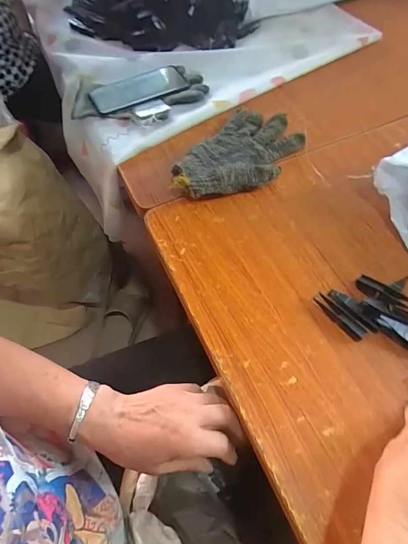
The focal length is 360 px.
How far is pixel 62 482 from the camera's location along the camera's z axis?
342mm

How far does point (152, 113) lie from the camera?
57.1 centimetres

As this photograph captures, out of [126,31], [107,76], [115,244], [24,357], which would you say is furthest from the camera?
[115,244]

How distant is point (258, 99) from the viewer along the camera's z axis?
601 millimetres

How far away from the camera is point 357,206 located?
0.49m

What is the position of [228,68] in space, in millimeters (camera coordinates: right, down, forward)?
(43, -365, 644)

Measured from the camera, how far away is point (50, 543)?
26.1cm

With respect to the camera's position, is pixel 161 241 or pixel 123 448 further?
pixel 161 241

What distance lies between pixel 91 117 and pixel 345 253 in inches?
17.51

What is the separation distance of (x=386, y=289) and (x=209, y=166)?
10.88 inches

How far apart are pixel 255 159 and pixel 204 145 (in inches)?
3.07

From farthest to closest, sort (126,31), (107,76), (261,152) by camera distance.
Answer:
(126,31) > (107,76) > (261,152)

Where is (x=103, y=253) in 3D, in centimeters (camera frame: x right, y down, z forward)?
(-25.2, -4.7, 89.6)

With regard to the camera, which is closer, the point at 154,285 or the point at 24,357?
the point at 24,357

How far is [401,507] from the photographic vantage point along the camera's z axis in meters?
0.26

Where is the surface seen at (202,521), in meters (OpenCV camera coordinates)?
(-0.002, 0.396, 0.572)

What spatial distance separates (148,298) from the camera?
42.42 inches

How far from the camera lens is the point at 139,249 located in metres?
1.18

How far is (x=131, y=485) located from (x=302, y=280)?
311 mm

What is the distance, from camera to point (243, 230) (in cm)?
47.7

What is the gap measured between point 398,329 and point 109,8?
2.557 ft

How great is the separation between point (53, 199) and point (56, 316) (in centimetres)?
40.2

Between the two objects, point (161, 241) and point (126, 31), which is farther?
point (126, 31)
